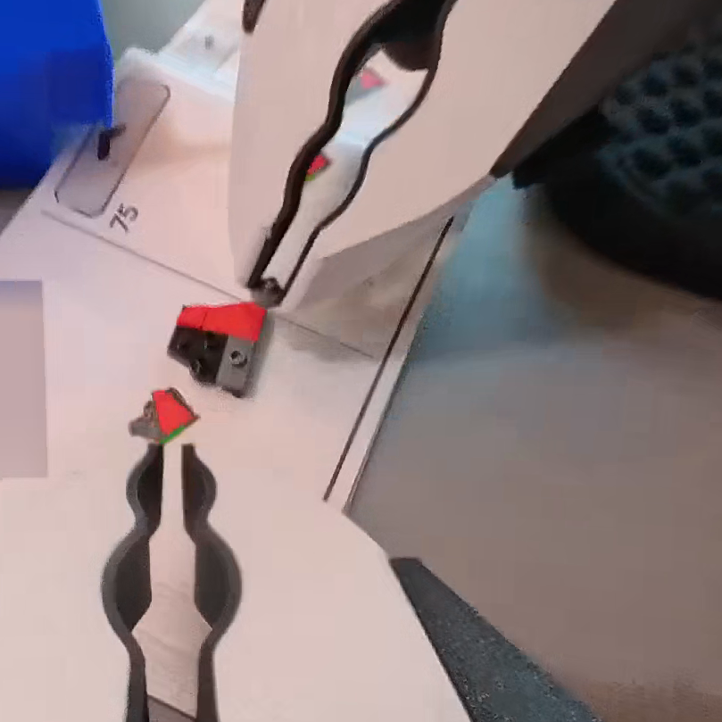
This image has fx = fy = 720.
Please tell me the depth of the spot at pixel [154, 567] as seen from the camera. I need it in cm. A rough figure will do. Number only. 17
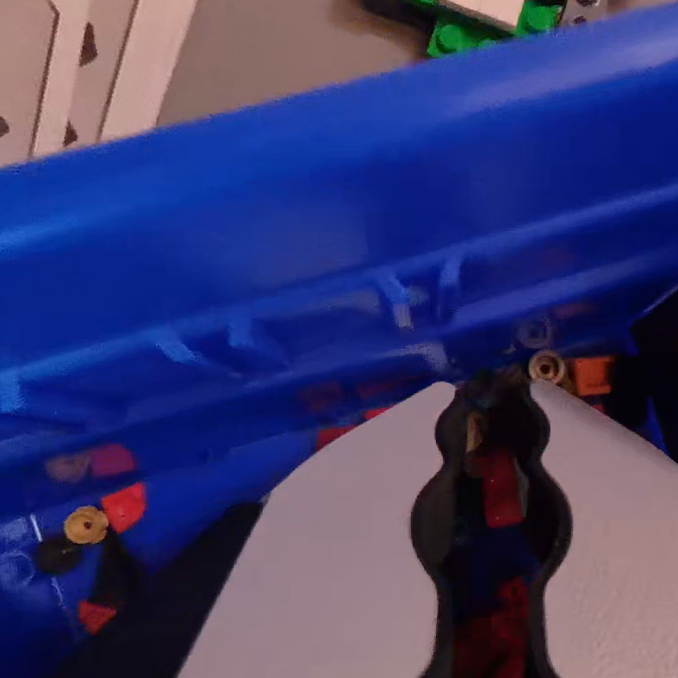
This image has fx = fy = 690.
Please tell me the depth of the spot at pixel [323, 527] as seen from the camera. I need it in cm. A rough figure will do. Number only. 9
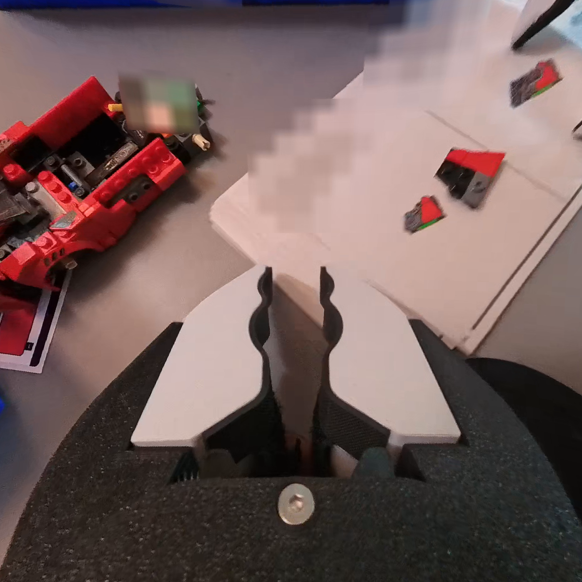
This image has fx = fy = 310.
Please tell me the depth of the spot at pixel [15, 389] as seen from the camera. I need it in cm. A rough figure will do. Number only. 15
